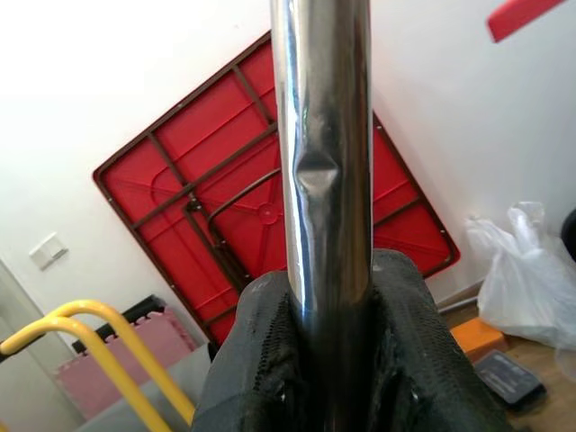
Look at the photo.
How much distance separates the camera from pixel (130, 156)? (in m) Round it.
Roughly 1.19 meters from the viewpoint.
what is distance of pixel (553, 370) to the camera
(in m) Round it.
Around 0.85 meters.
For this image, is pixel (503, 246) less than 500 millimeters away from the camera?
no
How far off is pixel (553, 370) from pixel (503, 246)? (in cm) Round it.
Somewhere around 30 centimeters.
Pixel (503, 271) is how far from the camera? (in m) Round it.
That's 0.95 meters.
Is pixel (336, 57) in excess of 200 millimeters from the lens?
no
